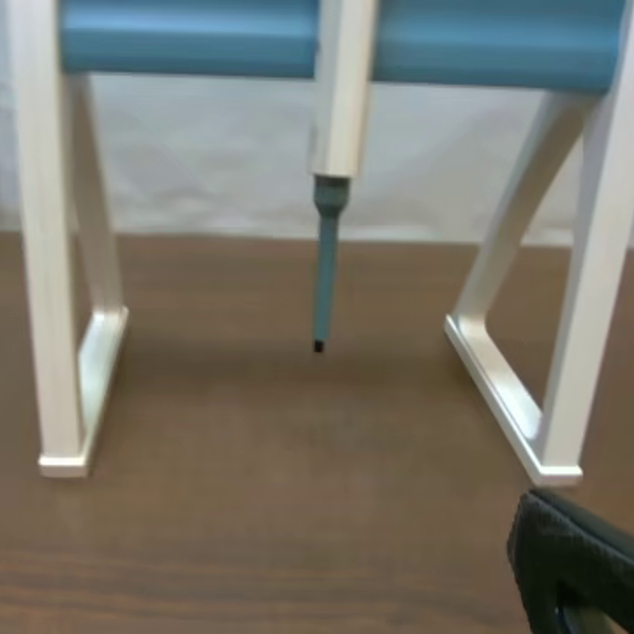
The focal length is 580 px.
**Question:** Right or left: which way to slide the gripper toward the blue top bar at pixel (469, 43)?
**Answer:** right

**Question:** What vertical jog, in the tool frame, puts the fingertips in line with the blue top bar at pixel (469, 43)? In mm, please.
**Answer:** up 62

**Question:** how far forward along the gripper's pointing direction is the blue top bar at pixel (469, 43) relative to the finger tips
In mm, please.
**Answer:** 224

